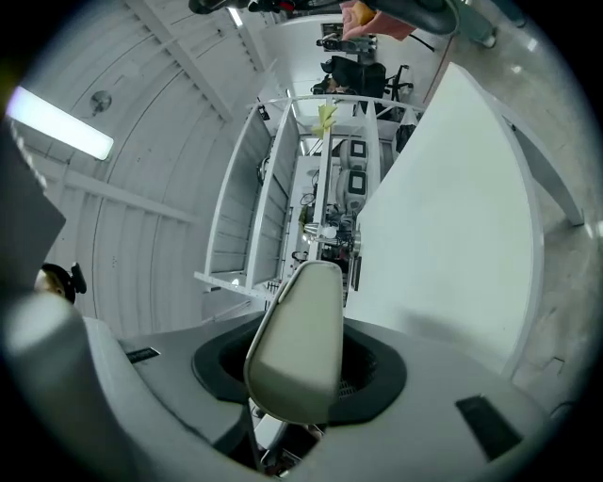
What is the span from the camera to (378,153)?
899mm

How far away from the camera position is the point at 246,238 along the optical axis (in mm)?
1567

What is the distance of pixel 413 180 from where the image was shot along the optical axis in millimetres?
216

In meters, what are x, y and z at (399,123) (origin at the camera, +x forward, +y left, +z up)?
(1.300, -1.250, 1.522)

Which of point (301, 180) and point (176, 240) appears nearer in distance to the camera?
point (176, 240)

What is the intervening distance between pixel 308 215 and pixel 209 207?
5.748 feet

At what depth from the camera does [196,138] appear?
1.505 meters

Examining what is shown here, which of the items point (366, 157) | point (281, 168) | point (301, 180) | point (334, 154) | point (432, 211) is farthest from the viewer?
point (301, 180)

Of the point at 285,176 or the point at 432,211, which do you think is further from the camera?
the point at 285,176

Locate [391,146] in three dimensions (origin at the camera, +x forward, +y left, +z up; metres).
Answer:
(1.464, -1.148, 1.238)

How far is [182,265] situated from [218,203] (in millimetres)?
1332

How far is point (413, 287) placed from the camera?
19.3cm

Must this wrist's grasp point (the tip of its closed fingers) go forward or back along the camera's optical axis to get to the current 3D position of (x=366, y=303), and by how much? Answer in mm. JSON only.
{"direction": "forward", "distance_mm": 314}

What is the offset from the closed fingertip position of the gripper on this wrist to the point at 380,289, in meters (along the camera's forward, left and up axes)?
(0.229, -0.209, -0.073)

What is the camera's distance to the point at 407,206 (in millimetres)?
240

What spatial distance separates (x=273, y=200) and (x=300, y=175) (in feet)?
11.350

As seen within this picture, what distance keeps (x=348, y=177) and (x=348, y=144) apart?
0.361 metres

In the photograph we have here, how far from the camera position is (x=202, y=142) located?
5.303 ft

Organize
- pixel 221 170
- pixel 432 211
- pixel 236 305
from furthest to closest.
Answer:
1. pixel 236 305
2. pixel 221 170
3. pixel 432 211

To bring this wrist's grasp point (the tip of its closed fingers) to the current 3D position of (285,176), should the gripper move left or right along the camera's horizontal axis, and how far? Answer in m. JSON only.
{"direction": "left", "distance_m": 0.174}

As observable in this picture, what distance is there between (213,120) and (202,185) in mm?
1138

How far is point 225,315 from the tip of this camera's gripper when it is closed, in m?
6.762

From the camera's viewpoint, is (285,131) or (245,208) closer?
(285,131)

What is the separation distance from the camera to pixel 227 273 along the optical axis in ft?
4.177

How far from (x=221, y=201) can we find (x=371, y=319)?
4.139ft

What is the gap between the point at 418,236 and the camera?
197 mm

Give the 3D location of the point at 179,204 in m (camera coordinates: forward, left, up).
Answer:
(1.517, 1.651, 0.493)
